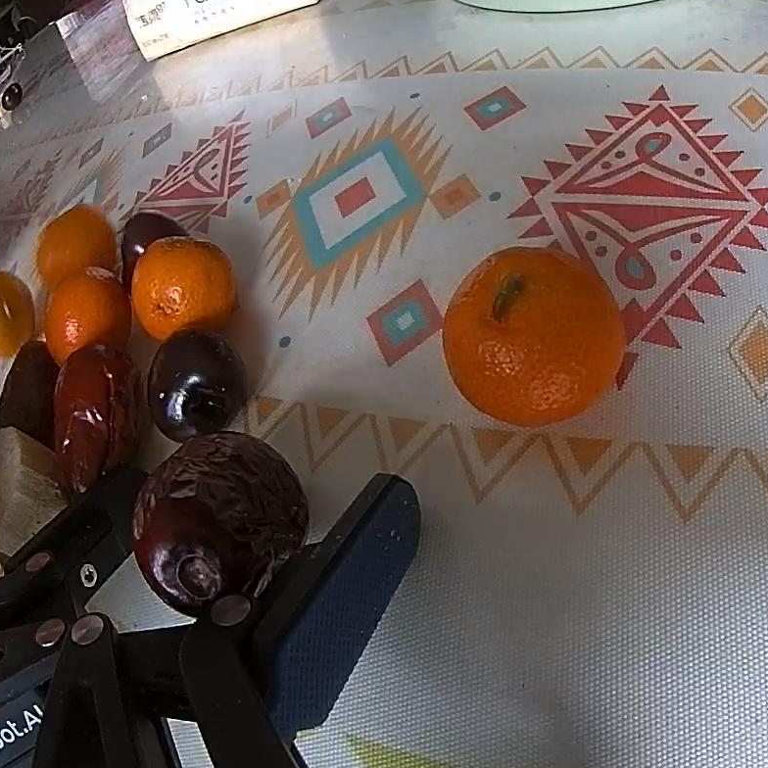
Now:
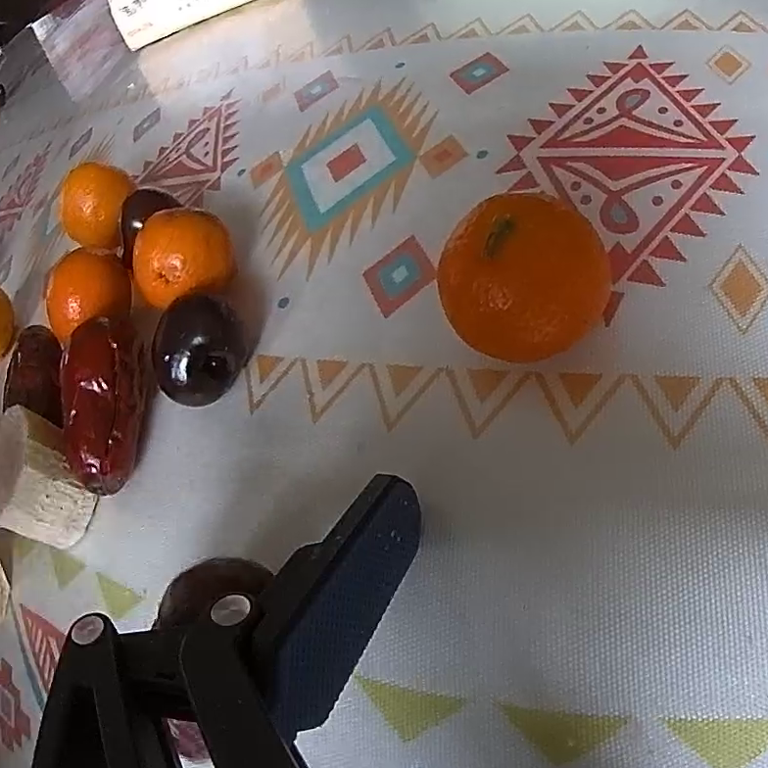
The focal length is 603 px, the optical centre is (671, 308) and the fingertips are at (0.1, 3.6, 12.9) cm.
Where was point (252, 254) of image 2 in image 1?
[254, 288]
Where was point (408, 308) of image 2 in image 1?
[412, 357]
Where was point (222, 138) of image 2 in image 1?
[231, 161]
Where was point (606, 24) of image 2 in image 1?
[628, 61]
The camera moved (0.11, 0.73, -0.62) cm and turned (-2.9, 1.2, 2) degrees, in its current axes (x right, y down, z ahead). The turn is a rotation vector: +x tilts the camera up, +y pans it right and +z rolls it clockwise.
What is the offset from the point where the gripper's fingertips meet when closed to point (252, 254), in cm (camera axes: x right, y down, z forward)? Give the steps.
Match in image 1: (254, 288)
Lens distortion: too large to triangulate
Depth by eye ≈ 14.9 cm
Right of the camera ≈ -12.6 cm
Down from the camera ≈ -1.6 cm
Offset = (right, down, depth) − fingertips = (-12.6, -1.6, 14.9) − (0.1, 3.6, 12.9) = (-12.7, -5.2, 2.0) cm
Between the fingers? no
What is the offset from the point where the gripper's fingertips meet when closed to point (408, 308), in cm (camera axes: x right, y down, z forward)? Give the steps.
Match in image 1: (412, 357)
Lens distortion: too large to triangulate
Depth by eye ≈ 13.9 cm
Right of the camera ≈ -6.5 cm
Down from the camera ≈ 0.0 cm
Offset = (right, down, depth) − fingertips = (-6.5, 0.0, 13.9) − (0.1, 3.6, 12.9) = (-6.6, -3.6, 1.0) cm
Between the fingers? no
